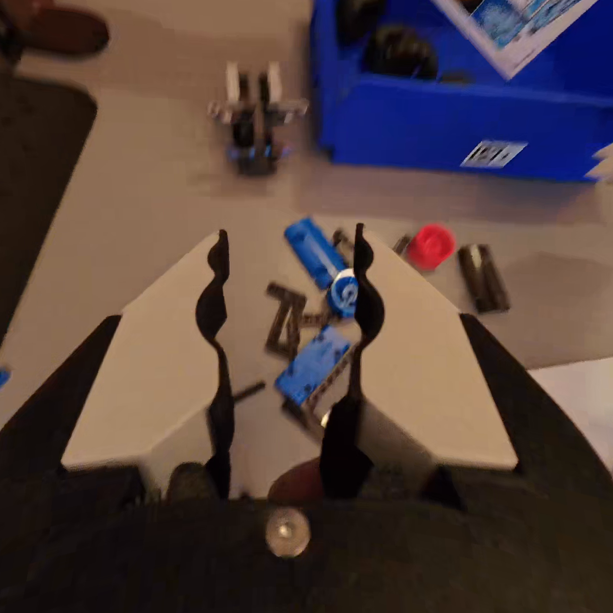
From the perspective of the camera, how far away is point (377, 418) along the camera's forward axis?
72mm

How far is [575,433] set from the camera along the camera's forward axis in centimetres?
7.1

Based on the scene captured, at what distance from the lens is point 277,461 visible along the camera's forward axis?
10.17 inches

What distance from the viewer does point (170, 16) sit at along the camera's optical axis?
1.137 ft

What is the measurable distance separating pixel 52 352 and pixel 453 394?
267 mm

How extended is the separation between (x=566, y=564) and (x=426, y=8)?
47.4cm

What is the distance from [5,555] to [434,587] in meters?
0.055

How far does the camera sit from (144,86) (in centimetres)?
32.1

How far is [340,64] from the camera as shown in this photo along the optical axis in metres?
0.361

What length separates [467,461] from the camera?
0.216 feet

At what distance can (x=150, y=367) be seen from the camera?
78 millimetres

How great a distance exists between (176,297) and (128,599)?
0.204ft

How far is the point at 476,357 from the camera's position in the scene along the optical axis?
84 millimetres

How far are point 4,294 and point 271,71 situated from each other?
253 mm

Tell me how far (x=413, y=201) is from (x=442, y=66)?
17.3cm

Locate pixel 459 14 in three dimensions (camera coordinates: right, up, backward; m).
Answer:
(0.109, 0.209, -0.255)

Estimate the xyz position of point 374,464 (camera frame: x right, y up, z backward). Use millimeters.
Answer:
(13, -31, -81)

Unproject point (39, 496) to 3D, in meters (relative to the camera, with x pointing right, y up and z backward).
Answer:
(-0.040, -0.028, -0.058)
